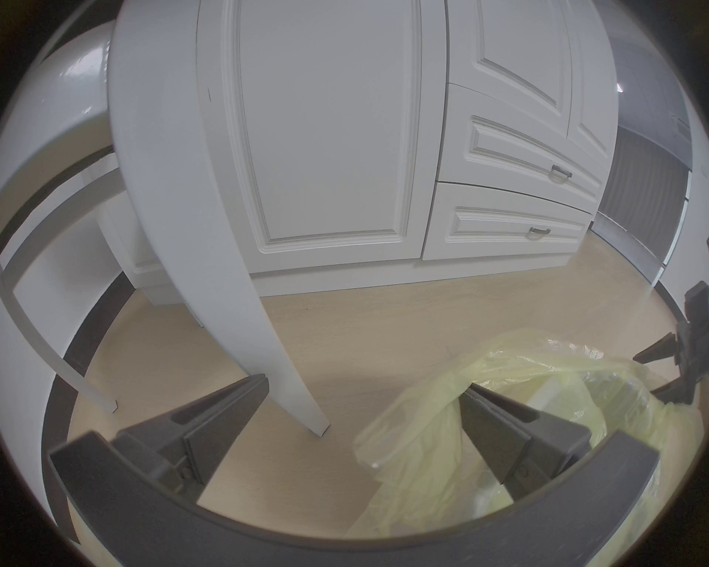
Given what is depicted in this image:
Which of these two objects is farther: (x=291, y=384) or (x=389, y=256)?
(x=389, y=256)

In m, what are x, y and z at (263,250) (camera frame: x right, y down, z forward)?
(-0.187, -0.068, 0.370)

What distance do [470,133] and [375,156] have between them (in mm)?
190

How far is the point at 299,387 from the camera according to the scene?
13.1 centimetres

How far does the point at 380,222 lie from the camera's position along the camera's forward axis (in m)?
0.367

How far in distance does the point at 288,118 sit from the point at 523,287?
0.737m

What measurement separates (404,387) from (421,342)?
103mm

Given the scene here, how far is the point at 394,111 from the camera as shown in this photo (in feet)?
0.777

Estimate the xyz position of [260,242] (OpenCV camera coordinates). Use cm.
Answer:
(-18.8, -8.3, 35.7)

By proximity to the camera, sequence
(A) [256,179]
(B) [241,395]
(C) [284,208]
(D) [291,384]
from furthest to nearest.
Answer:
(C) [284,208], (A) [256,179], (D) [291,384], (B) [241,395]

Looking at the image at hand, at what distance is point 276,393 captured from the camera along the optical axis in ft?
0.352

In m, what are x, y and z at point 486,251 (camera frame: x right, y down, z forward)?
(0.355, -0.085, 0.445)

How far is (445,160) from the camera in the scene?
29.4 cm

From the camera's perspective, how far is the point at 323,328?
1.295 feet

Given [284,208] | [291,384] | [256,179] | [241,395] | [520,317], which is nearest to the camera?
[241,395]

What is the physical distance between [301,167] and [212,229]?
0.295 meters

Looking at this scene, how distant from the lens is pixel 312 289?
46.6 centimetres

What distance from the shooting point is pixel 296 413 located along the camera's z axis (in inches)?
5.47

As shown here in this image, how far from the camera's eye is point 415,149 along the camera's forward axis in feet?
0.921

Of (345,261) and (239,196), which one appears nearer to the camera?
(239,196)

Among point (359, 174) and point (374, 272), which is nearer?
point (359, 174)

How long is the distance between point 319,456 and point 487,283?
0.584 m

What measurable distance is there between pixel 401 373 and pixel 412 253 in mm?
256
